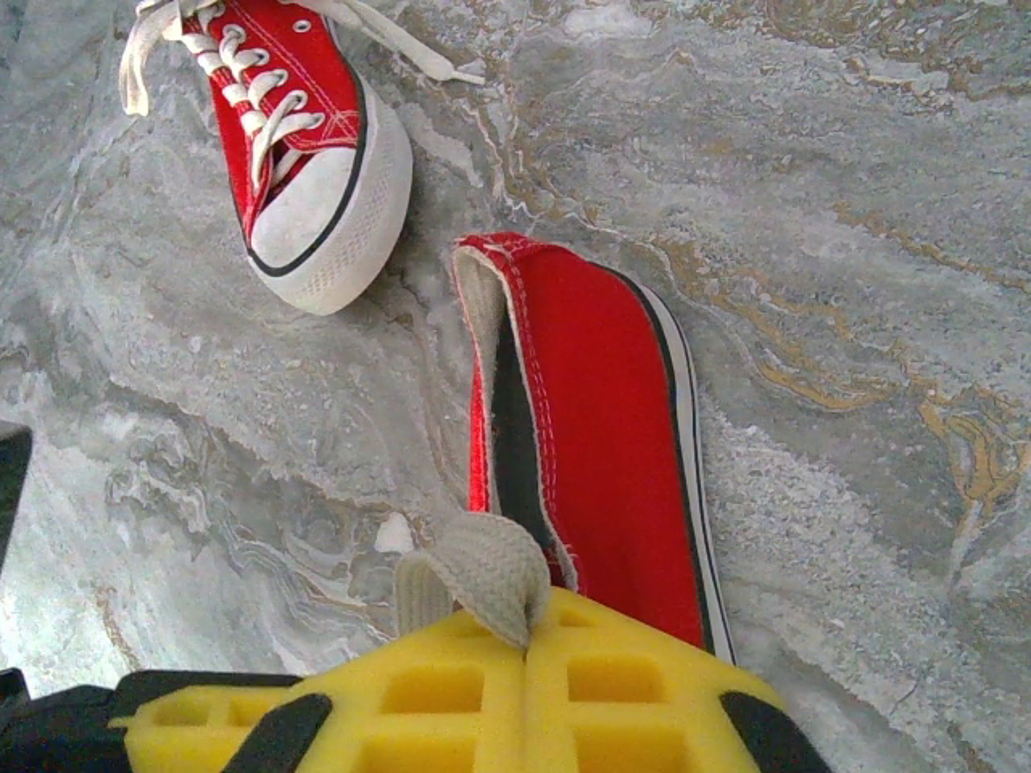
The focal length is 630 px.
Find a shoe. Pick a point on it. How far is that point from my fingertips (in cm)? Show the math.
Where the fingertips would meet: at (524, 625), depth: about 9.3 cm
Shoe: at (585, 454), depth: about 17.2 cm
Ahead = object depth - fingertip depth = 17.2 - 9.3 = 7.9 cm
Right of the fingertips: about 1.7 cm
Down from the fingertips: about -1.7 cm
Straight-line distance = sqrt(ahead^2 + right^2 + down^2) = sqrt(7.9^2 + 1.7^2 + (-1.7)^2) = 8.3 cm
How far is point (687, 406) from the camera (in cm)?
18.6
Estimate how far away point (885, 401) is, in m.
0.18
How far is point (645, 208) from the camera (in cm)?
22.3
